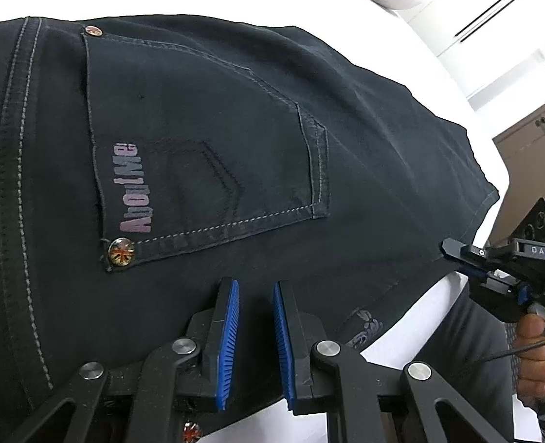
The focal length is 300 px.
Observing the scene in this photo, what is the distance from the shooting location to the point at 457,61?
1.717 m

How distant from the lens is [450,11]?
5.118 feet

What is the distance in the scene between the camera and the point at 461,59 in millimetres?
1691

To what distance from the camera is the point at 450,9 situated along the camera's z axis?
5.075 feet

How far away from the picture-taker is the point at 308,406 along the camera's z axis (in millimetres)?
68
